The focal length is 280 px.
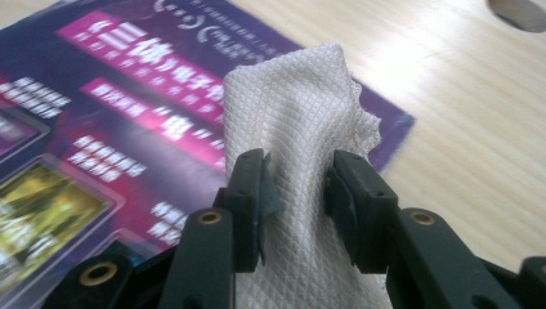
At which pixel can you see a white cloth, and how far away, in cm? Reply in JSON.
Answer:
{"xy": [303, 129], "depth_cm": 9.1}

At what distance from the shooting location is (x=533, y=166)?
0.15 metres

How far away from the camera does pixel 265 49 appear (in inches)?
5.95

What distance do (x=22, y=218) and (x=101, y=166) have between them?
30 millimetres

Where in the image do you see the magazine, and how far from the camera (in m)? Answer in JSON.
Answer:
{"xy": [97, 129], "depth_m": 0.119}

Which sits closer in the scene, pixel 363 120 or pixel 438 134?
pixel 363 120

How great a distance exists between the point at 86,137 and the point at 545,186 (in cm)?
22.2

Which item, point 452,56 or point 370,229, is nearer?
point 370,229

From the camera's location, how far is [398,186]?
13.3 cm

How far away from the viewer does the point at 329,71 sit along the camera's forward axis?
0.333ft

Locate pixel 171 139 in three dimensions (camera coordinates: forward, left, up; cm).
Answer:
(12.1, 4.3, 0.7)

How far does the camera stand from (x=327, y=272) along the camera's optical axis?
0.261 feet

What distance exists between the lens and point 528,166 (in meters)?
0.15

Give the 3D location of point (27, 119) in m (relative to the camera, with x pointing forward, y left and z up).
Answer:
(0.118, 0.104, 0.015)

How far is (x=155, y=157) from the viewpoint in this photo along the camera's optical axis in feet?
0.38

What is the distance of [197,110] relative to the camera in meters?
0.13

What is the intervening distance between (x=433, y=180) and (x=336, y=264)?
0.09 metres

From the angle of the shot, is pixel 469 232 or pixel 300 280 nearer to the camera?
pixel 300 280
